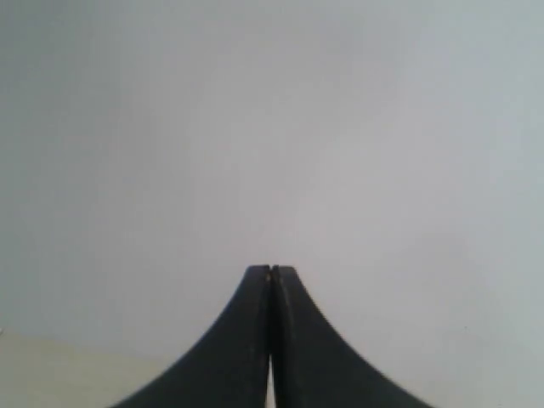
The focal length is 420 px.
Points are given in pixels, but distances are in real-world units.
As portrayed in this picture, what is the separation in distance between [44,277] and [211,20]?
0.49 meters

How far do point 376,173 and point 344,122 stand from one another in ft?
0.32

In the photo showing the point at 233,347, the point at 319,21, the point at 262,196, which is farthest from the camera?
the point at 262,196

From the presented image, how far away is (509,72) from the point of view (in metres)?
0.64

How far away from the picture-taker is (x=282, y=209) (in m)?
0.67

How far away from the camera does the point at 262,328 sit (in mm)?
86

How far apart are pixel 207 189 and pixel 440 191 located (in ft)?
1.22

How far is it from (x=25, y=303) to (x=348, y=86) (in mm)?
625

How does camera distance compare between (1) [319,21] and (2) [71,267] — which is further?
(2) [71,267]

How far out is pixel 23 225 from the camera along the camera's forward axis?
0.68 m

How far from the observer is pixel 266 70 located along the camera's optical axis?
629mm

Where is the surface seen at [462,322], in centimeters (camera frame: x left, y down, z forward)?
(-32.2, 23.0, 70.6)

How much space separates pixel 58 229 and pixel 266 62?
42.3 cm

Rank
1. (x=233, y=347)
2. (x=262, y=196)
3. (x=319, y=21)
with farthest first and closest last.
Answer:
(x=262, y=196), (x=319, y=21), (x=233, y=347)

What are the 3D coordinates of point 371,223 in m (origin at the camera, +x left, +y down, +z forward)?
(-0.163, 0.062, 0.680)

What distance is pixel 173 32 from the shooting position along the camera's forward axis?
620 mm

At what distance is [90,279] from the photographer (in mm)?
687

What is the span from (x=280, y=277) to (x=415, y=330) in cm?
68.1

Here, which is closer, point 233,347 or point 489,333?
point 233,347

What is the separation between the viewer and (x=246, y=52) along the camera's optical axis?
0.62 meters

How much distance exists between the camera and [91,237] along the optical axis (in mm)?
679

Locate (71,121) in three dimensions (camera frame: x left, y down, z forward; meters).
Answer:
(0.304, -0.098, 0.647)
